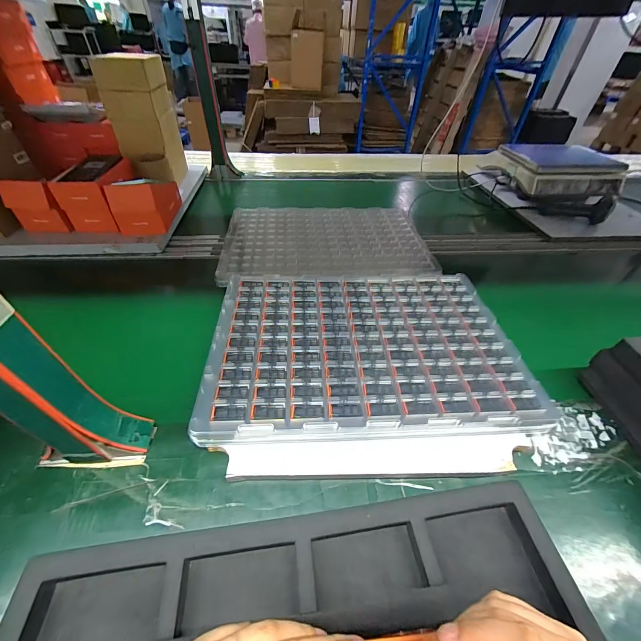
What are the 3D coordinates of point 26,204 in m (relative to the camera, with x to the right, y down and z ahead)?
(-0.630, -0.249, 0.623)

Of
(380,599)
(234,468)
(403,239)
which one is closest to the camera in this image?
(380,599)

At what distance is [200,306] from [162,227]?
0.231 meters

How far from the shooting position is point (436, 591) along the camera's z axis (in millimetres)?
270

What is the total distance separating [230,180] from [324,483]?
1.036 m

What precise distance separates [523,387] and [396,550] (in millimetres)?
267

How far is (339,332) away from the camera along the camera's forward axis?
0.455 metres

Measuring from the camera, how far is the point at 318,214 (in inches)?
30.26

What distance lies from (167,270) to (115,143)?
14.67 inches

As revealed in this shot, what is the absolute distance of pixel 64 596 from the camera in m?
0.259

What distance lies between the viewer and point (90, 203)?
62.5cm

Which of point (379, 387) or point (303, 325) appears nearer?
point (379, 387)

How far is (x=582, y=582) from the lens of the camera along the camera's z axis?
29.2cm

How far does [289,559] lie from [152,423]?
23.2 cm

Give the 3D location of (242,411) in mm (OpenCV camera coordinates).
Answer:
(-94, 110, 351)

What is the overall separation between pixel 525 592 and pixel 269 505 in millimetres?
260

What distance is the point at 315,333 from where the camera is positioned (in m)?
0.447

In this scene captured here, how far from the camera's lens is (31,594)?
0.800 ft

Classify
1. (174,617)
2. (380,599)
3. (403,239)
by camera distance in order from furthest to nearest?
(403,239) > (380,599) > (174,617)

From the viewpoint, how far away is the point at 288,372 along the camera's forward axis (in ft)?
1.295

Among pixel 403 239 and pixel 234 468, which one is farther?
pixel 403 239

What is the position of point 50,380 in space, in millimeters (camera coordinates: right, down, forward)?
(-247, 55, 267)

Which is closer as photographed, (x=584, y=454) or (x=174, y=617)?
(x=174, y=617)
